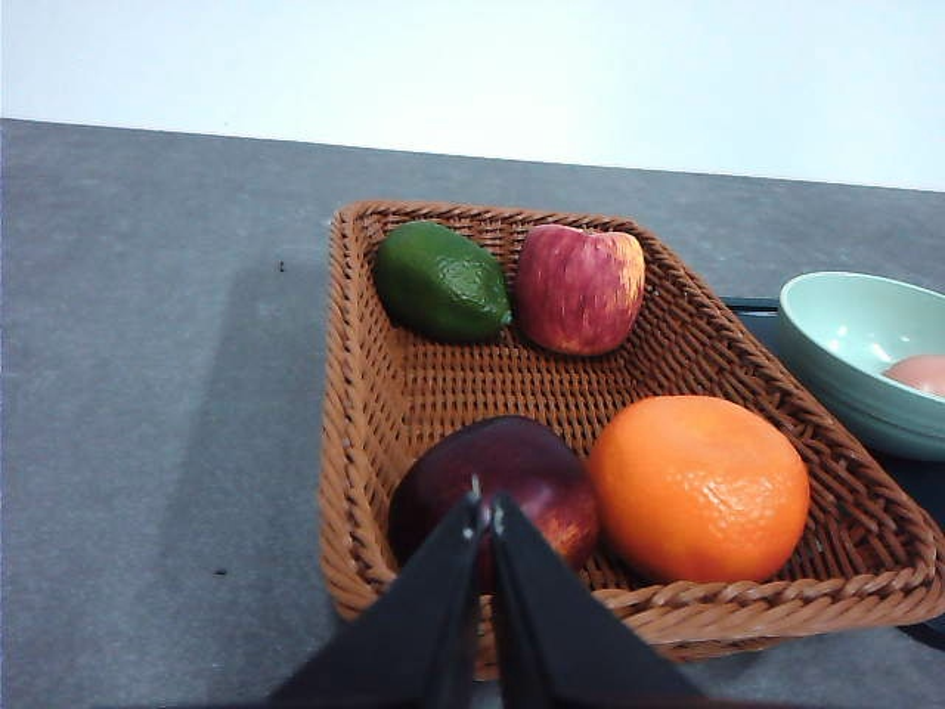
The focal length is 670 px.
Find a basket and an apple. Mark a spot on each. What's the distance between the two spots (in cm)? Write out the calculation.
Basket: at (369, 429), depth ≈ 23.7 cm
Apple: at (581, 288), depth ≈ 33.9 cm
Offset in the image plane ≈ 10.6 cm
Depth offset = 33.9 − 23.7 = 10.2 cm
Distance = √(offset in the image plane² + depth offset²) = √(10.6² + 10.2²) = 14.7 cm
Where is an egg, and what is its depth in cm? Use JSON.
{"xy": [920, 372], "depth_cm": 36.5}
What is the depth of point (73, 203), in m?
0.485
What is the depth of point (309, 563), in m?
0.253
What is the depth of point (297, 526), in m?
0.267
